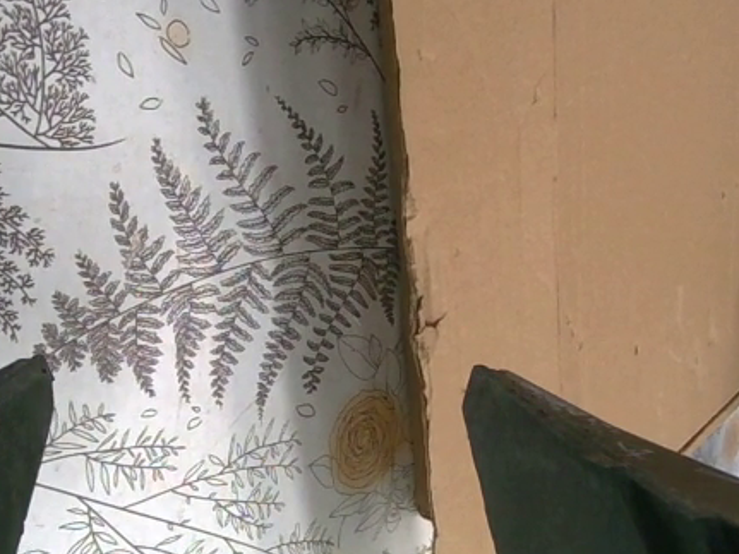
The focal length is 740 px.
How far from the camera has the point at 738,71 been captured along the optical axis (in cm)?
33.2

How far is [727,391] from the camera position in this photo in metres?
0.371

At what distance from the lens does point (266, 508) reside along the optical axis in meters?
0.245

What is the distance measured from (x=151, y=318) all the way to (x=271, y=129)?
7.0 centimetres

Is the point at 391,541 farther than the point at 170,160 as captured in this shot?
Yes

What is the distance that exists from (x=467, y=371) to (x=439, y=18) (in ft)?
0.325

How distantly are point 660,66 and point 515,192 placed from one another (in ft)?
0.318

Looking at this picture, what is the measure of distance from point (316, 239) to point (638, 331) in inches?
5.22

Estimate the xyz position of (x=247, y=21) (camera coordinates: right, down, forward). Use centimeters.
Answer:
(-3.6, -7.6, 21.7)

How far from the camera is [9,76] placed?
6.60 inches

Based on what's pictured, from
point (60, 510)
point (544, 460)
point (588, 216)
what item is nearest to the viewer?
point (544, 460)

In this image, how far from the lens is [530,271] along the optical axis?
9.32 inches

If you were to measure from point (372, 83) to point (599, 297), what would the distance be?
0.108 meters

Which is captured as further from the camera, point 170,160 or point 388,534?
point 388,534

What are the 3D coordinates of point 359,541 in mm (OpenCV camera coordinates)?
(-5, 102, 284)

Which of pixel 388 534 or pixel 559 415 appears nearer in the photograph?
pixel 559 415

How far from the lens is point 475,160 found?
211 mm

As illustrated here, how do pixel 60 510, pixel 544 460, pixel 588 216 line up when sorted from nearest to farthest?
pixel 544 460 < pixel 60 510 < pixel 588 216

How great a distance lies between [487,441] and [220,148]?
121mm

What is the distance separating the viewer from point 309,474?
10.20 inches

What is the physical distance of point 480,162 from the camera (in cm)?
21.2

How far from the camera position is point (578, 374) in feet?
0.875

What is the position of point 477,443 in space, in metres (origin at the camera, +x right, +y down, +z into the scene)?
(0.020, 0.032, 0.146)
